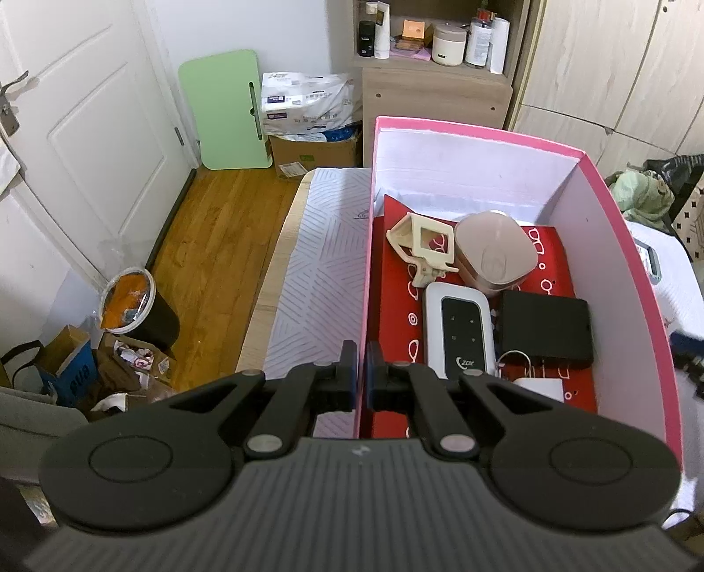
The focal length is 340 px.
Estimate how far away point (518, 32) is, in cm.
67.5
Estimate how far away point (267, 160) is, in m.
1.33
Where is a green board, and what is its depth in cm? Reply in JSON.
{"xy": [229, 111], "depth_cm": 114.9}
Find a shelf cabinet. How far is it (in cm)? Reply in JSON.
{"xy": [433, 75], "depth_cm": 81.0}
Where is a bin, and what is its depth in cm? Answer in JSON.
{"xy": [136, 308], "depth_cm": 71.1}
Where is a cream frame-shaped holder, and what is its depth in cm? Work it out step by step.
Position in the image: (422, 249)
Endpoints: (408, 212), (443, 276)
Size in the image = sqrt((443 - 408)^2 + (276 - 212)^2) = 73 px
True size: about 6.1 cm
Depth = focal length * true size / size in the image = 340 * 6.1 / 73 = 28.4 cm
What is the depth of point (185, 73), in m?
1.02
